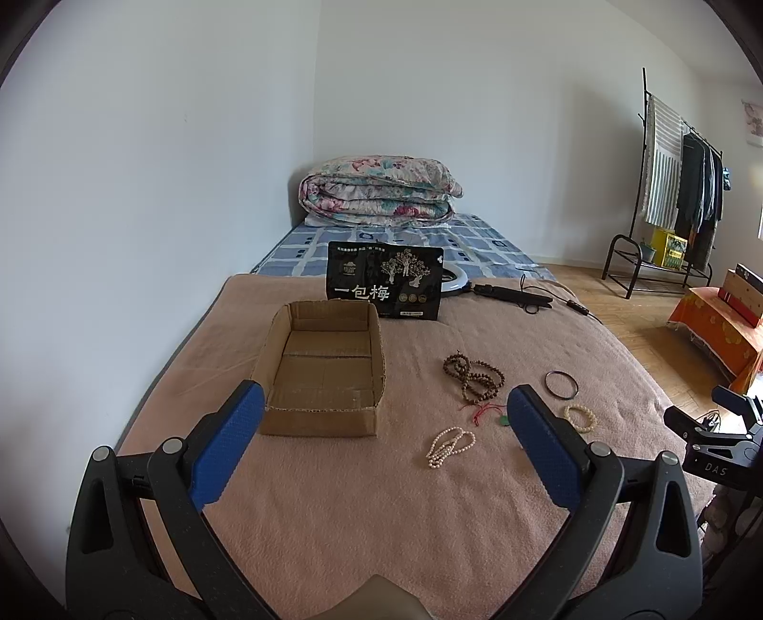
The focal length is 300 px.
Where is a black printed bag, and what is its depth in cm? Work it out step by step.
Position in the image: (384, 286)
Edges: (326, 275), (441, 284)
Apparent size = sqrt((441 - 326)^2 + (284 - 275)^2) = 115 px
True size: about 23.6 cm
Depth = focal length * true size / apparent size = 300 * 23.6 / 115 = 61.6 cm
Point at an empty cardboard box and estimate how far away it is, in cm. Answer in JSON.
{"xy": [324, 377], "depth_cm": 44.3}
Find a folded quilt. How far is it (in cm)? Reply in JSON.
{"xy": [382, 196], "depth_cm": 127.7}
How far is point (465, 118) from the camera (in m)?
1.504
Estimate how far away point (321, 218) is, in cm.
128.3
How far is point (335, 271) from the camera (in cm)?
59.5
